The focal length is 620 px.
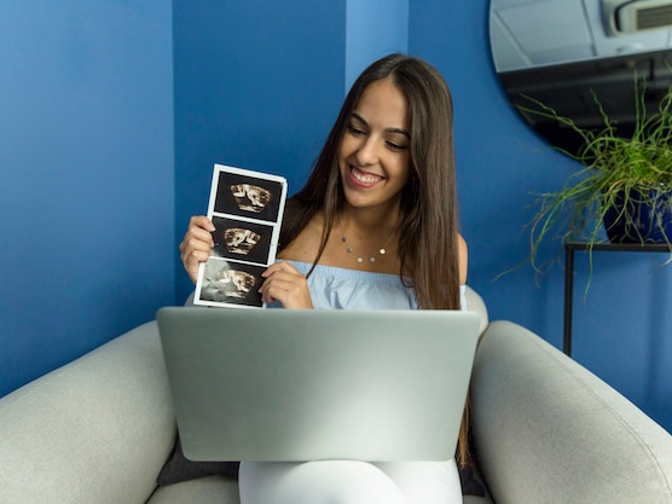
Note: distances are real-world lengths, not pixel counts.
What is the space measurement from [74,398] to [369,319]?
57 centimetres

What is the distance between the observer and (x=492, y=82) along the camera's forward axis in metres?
1.83

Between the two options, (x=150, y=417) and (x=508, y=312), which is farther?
(x=508, y=312)

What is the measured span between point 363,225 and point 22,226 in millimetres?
676

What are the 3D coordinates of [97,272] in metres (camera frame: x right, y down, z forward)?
(-0.54, 0.05, 1.42)

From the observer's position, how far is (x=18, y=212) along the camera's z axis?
45.8 inches

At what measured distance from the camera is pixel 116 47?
1461 millimetres

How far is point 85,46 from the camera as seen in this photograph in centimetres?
134

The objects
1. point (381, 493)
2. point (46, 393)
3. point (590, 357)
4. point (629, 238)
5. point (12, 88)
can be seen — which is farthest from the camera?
point (590, 357)

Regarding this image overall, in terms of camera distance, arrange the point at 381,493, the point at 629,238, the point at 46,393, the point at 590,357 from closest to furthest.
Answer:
the point at 381,493
the point at 46,393
the point at 629,238
the point at 590,357

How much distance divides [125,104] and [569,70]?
1190 mm

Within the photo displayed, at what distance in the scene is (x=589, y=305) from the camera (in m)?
1.77

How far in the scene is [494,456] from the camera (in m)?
1.07

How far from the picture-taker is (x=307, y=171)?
5.45 feet

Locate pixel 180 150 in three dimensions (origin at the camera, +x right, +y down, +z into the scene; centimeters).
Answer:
(-43, -28, 175)

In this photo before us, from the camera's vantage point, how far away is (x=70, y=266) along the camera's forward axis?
132 cm

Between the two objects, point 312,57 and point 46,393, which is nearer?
point 46,393

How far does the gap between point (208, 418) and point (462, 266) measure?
789 millimetres

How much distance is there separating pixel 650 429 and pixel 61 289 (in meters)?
1.10

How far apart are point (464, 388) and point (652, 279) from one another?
1.24 m

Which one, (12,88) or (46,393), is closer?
(46,393)

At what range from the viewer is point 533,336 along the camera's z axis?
4.37 ft

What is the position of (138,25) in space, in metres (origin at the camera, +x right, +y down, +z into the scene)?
(-0.49, -0.56, 1.56)
